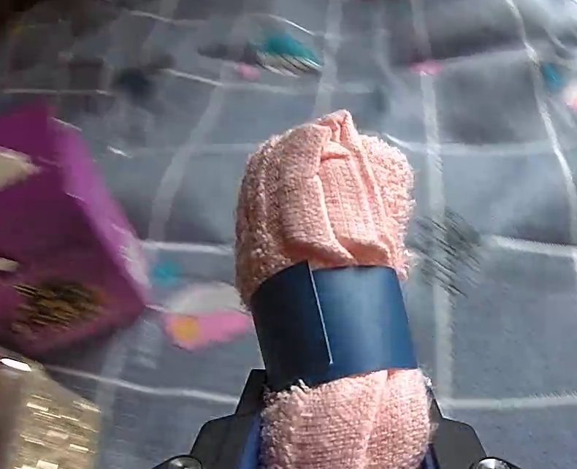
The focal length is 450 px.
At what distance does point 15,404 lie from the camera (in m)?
0.163

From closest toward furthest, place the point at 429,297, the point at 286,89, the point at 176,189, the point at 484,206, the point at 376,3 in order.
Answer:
the point at 429,297 → the point at 484,206 → the point at 176,189 → the point at 286,89 → the point at 376,3

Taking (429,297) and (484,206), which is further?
(484,206)

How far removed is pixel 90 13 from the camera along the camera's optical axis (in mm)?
566

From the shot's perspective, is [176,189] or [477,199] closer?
[477,199]

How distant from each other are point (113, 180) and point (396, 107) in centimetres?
25.7

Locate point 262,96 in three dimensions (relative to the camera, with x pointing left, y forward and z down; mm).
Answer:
(28, 441, -140)

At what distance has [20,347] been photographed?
264 millimetres

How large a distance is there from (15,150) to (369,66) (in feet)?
1.208

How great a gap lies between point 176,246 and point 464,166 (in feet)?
0.757

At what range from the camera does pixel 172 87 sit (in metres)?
0.435

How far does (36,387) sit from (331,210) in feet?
0.543

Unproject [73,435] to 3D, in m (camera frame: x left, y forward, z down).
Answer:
(0.116, 0.200, 0.103)

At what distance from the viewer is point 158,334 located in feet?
0.920

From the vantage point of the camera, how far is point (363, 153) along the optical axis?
0.115 metres

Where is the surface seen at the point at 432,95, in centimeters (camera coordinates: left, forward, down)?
(-12.9, 38.2, -12.9)

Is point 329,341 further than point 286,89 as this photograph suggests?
No

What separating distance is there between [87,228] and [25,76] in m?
0.470

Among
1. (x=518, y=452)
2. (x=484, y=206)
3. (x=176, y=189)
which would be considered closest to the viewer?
(x=518, y=452)

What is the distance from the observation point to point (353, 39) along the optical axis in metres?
0.493

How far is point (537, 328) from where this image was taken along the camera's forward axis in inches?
9.78

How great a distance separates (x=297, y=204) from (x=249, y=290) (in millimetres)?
24

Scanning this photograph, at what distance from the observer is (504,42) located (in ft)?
1.265
